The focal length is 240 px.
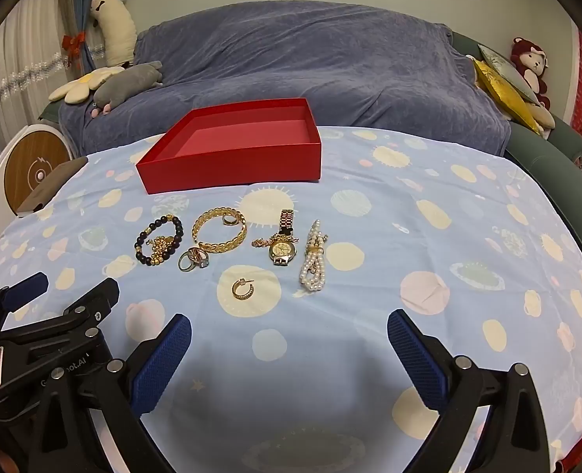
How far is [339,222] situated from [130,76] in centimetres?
135.9

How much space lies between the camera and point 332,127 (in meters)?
0.433

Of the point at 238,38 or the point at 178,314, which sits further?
the point at 238,38

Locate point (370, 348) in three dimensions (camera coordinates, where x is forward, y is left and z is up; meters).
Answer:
(0.151, -0.056, -0.079)

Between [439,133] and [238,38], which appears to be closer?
[439,133]

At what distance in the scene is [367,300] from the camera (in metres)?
0.180

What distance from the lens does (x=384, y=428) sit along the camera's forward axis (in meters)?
0.109

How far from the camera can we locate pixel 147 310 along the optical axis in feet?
0.564

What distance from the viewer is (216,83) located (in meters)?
0.884

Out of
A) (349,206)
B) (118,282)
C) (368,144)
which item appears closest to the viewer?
(118,282)

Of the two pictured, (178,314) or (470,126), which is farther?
(470,126)

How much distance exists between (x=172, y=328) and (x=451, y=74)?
5.011 feet

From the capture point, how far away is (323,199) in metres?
0.271

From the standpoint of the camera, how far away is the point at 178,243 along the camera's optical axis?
0.225 m

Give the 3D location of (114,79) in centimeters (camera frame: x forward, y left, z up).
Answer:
(79.2, 90.5, 82.6)

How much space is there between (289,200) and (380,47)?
127.2 cm

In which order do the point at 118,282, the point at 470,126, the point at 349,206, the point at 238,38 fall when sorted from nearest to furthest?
1. the point at 118,282
2. the point at 349,206
3. the point at 470,126
4. the point at 238,38

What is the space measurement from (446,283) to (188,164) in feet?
1.014

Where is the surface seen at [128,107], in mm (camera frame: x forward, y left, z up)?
(805, 740, 600)

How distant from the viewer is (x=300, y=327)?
16.6cm

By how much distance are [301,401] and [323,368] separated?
27 mm

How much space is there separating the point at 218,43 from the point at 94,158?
102.2 centimetres

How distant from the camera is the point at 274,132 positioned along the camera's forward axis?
412mm
